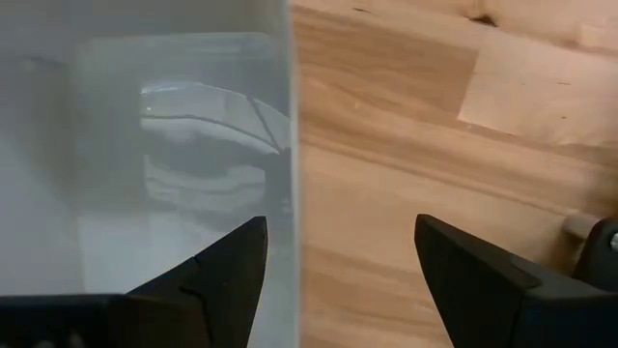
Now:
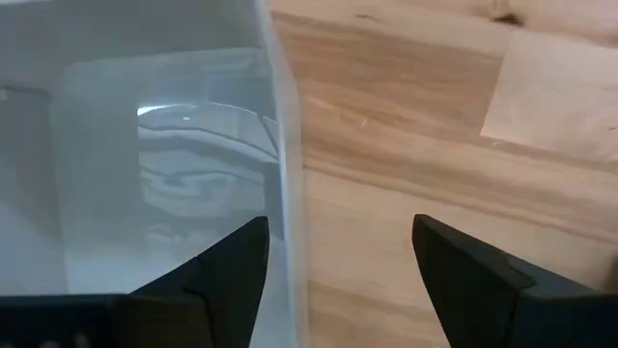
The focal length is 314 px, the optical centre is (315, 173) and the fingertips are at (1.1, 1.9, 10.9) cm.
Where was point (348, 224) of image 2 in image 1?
[341, 194]
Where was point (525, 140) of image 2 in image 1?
[494, 125]
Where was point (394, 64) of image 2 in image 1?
[385, 54]
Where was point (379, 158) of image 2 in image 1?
[369, 135]
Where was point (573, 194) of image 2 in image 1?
[531, 172]
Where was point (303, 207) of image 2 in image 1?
[302, 178]
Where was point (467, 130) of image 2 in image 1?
[446, 114]
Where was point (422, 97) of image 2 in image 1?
[408, 84]
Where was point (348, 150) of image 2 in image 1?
[341, 128]
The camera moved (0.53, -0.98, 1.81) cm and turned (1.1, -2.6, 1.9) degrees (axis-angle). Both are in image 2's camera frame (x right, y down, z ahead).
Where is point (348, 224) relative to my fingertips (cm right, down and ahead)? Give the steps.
Match in image 1: (341, 194)
Lens distortion: small
Without the rotation = (341, 194) rotated by (-1.1, 2.6, -1.9) degrees = (356, 199)
Disparity in y = 199 − 224 = -25 px
Pixels from centre = 199 − 173 = 26 px
Depth = (focal length × move down − pixels from centre × move ahead) / disparity = (314 × (-0.98) − 26 × 1.81) / (-25) = (-307.72 − 47.06) / (-25) = -354.78 / (-25) = 14.2 cm
Right of the camera = (x − centre x) × depth / focal length = (348 − 315) × 14.2 / 314 = 1.5 cm
Down from the camera = (y − centre y) × depth / focal length = (224 − 173) × 14.2 / 314 = 2.3 cm
From the fingertips = (right, down, depth) − fingertips = (1.5, 2.3, 14.2) − (1.1, 1.9, 10.9) = (0.4, 0.4, 3.3) cm
Between the fingers? no
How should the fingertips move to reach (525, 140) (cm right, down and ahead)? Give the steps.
Match in image 1: (494, 125)
Lens distortion: small
Without the rotation = (494, 125) rotated by (-1.1, 2.6, -1.9) degrees = (511, 124)
Disparity in y = 124 − 140 = -16 px
Pixels from centre = 124 − 173 = -49 px
Depth = (focal length × move down − pixels from centre × move ahead) / disparity = (314 × (-0.98) − (-49) × 1.81) / (-16) = (-307.72 − (-88.69)) / (-16) = -219.03 / (-16) = 13.7 cm
Right of the camera ≈ 9.3 cm
Down from the camera ≈ -1.5 cm
From the fingertips = (right, down, depth) − fingertips = (9.3, -1.5, 13.7) − (1.1, 1.9, 10.9) = (8.2, -3.4, 2.8) cm
Between the fingers? no
